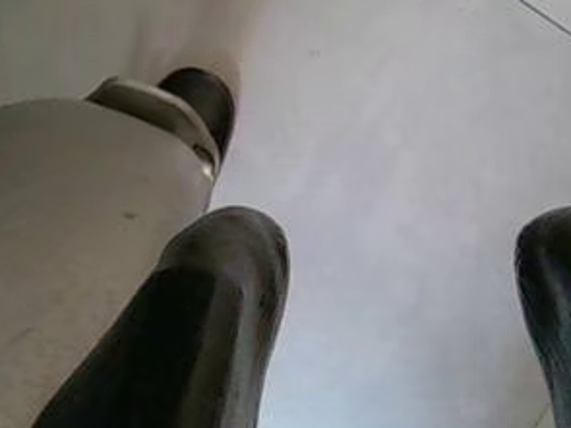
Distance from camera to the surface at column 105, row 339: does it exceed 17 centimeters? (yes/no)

no

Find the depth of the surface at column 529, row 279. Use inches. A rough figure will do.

about 4 inches

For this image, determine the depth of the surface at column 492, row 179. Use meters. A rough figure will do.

about 0.65 meters

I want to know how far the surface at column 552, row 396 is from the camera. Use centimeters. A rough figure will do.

about 10 centimeters

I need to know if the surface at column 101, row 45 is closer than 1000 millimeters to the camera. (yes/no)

yes

